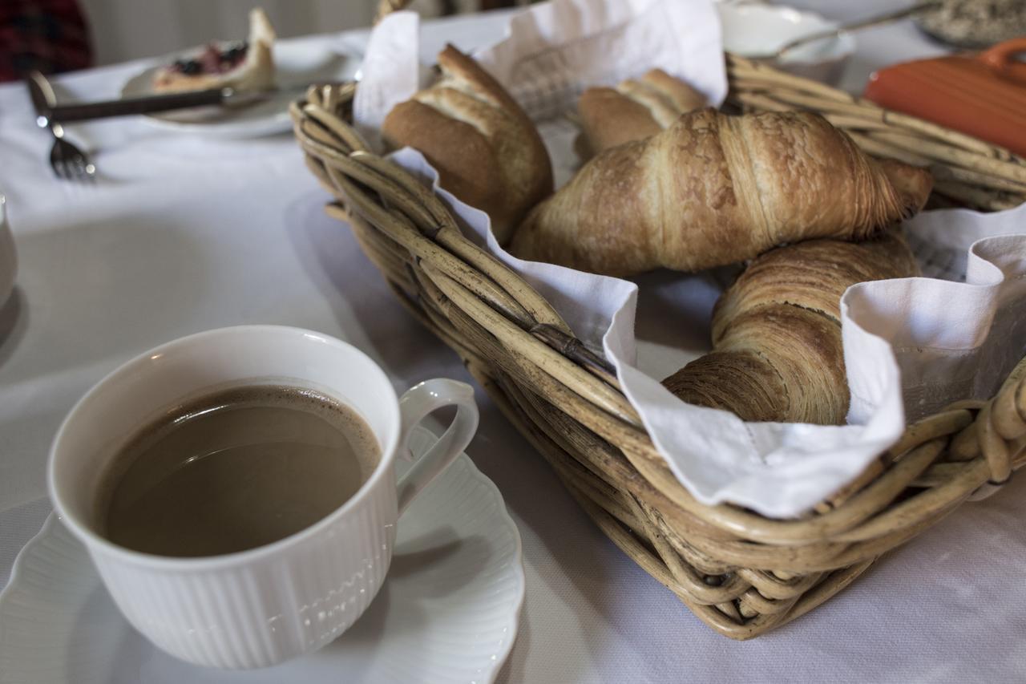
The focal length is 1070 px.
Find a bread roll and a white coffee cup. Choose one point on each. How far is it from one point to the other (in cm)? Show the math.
Bread roll: pixel (476, 142), depth ≈ 46.2 cm
White coffee cup: pixel (283, 569), depth ≈ 30.2 cm
Difference across the image ≈ 15.8 cm
Depth difference = 46.2 − 30.2 = 16.0 cm
Straight-line distance = √(difference across the image² + depth difference²) = √(15.8² + 16.0²) = 22.5 cm
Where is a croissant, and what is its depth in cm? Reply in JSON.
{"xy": [717, 195], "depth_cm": 42.5}
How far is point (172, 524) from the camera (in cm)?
32.5
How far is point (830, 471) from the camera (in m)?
0.30
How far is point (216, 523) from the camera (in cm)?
32.5
